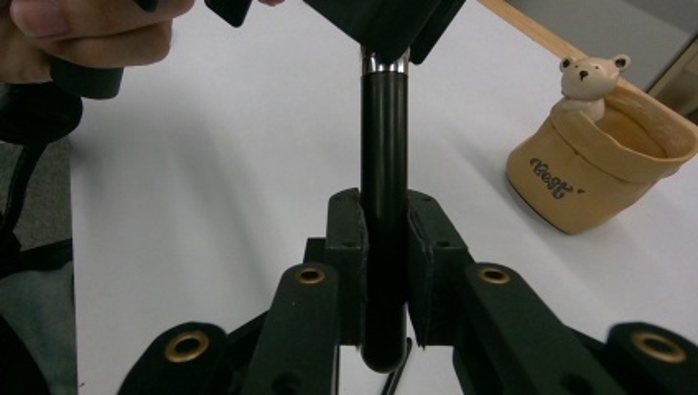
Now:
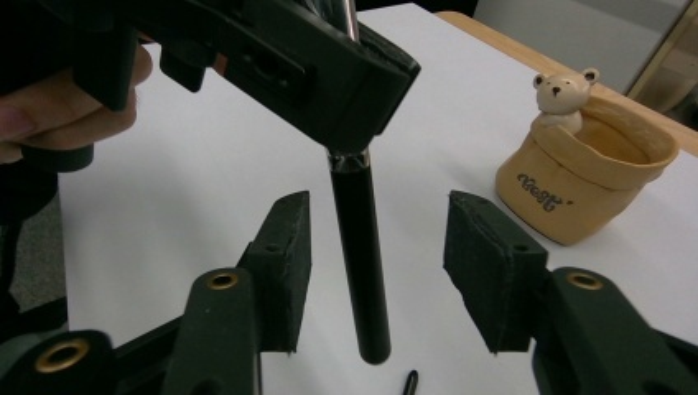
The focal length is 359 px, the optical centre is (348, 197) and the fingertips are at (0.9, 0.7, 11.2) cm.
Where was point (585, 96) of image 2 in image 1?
[612, 83]
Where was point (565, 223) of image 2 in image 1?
[572, 211]
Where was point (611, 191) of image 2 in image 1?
[624, 183]
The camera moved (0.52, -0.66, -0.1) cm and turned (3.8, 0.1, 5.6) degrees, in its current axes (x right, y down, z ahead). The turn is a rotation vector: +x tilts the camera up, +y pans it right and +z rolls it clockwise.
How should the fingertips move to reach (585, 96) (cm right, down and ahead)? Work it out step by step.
Match in image 1: (612, 83)
Lens distortion: small
With the camera's turn undone = (612, 83) rotated by (-3.8, -0.1, -5.6) degrees = (595, 84)
Disparity in y = 84 − 96 = -12 px
Pixels from centre = 84 − 197 = -113 px
Depth = (focal length × move down − pixels from centre × move ahead) / disparity = (359 × (-0.66) − (-113) × (-0.1)) / (-12) = (-236.94 − 11.3) / (-12) = -248.24 / (-12) = 20.7 cm
Right of the camera ≈ 13.8 cm
Down from the camera ≈ -5.9 cm
Offset = (right, down, depth) − fingertips = (13.8, -5.9, 20.7) − (0.9, 0.7, 11.2) = (12.9, -6.6, 9.5) cm
Between the fingers? no
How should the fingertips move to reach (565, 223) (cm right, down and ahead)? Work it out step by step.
Match in image 1: (572, 211)
Lens distortion: small
With the camera's turn undone = (572, 211) rotated by (-3.8, -0.1, -5.6) degrees = (573, 213)
Disparity in y = 213 − 223 = -10 px
Pixels from centre = 213 − 197 = 16 px
Depth = (focal length × move down − pixels from centre × move ahead) / disparity = (359 × (-0.66) − 16 × (-0.1)) / (-10) = (-236.94 − (-1.6)) / (-10) = -235.34 / (-10) = 23.5 cm
Right of the camera ≈ 14.4 cm
Down from the camera ≈ 1.7 cm
Offset = (right, down, depth) − fingertips = (14.4, 1.7, 23.5) − (0.9, 0.7, 11.2) = (13.5, 1.0, 12.3) cm
Between the fingers? no
